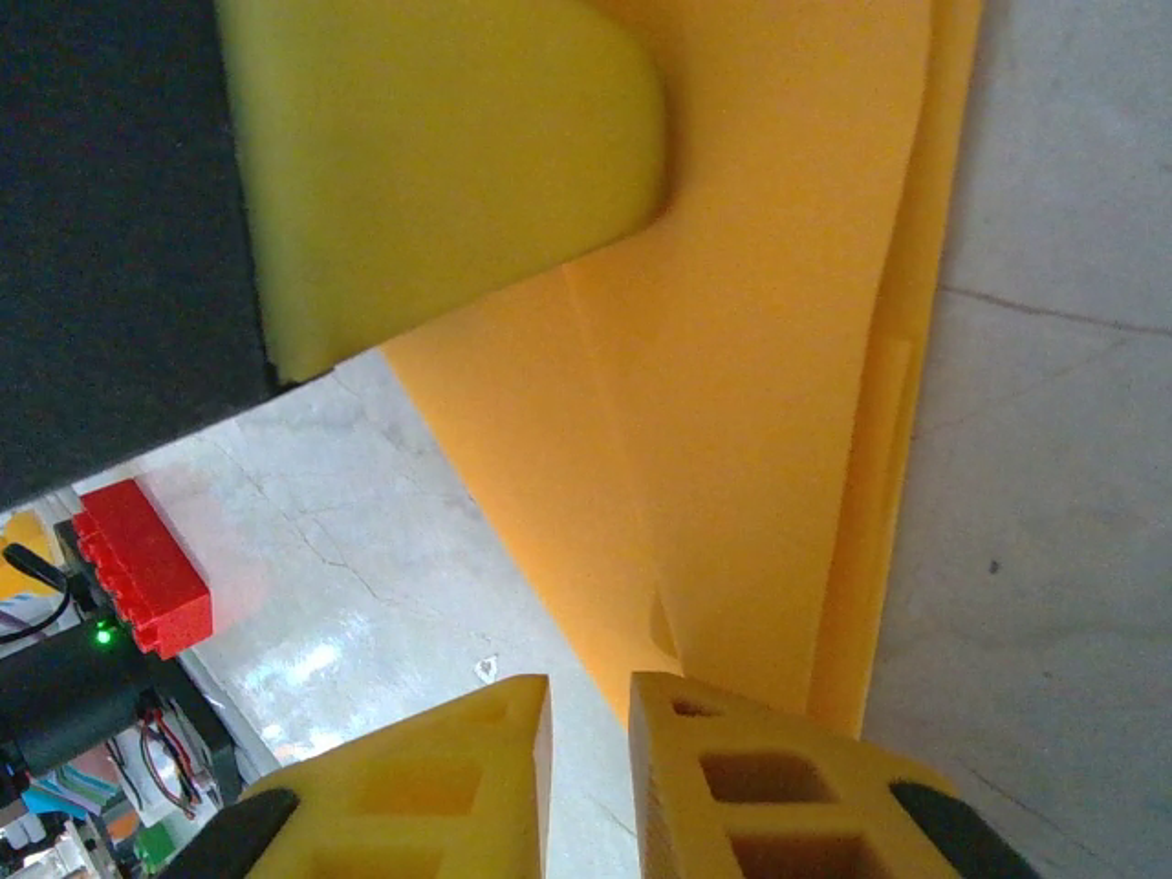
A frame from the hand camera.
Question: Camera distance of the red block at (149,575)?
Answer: approx. 0.260 m

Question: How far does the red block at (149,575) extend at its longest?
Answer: approx. 0.070 m

